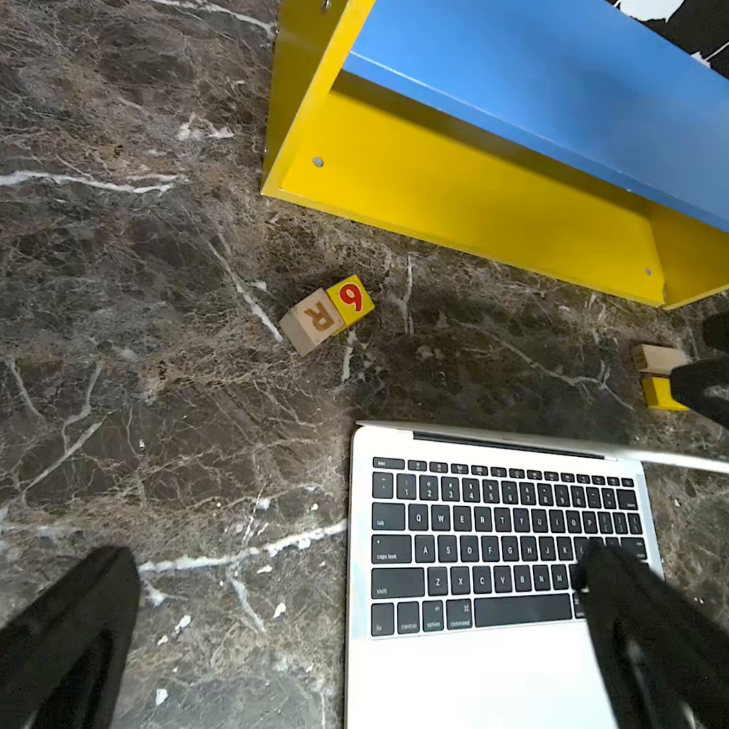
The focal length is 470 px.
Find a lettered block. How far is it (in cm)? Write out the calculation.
Pixel: (311, 322)
Endpoints: (288, 338), (334, 305)
Apparent size = sqrt((334 - 288)**2 + (338 - 305)**2) = 57 px
Real size ~ 3.8 cm
Distance = focal length * real size / apparent size = 470 * 3.8 / 57 = 31.3 cm
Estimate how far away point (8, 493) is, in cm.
23.9
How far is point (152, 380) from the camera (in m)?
0.287
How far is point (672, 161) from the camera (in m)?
0.384
